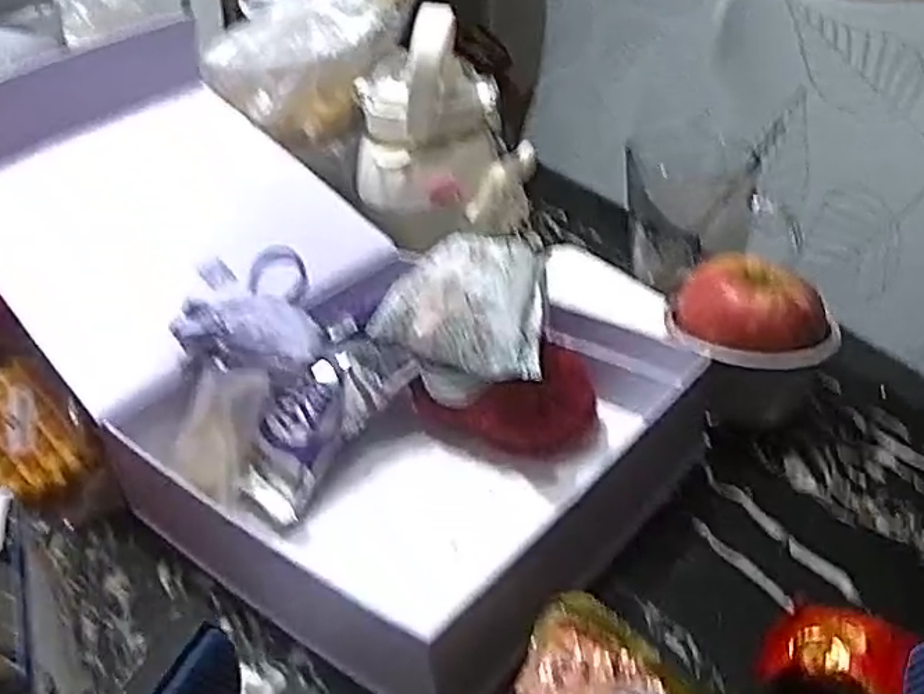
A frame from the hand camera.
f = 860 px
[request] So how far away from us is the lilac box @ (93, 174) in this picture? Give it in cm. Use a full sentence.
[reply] The lilac box @ (93, 174) has a depth from the camera of 47.3 centimeters.
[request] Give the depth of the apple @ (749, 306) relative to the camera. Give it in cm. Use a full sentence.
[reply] In this image, the depth of the apple @ (749, 306) is roughly 42.6 centimeters.
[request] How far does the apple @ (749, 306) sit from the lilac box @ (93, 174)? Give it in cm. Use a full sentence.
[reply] Between the lilac box @ (93, 174) and the apple @ (749, 306), the distance is 40.7 centimeters.
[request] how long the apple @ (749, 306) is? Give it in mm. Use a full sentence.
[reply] Judging from the image, the apple @ (749, 306) is about 80 millimeters long.
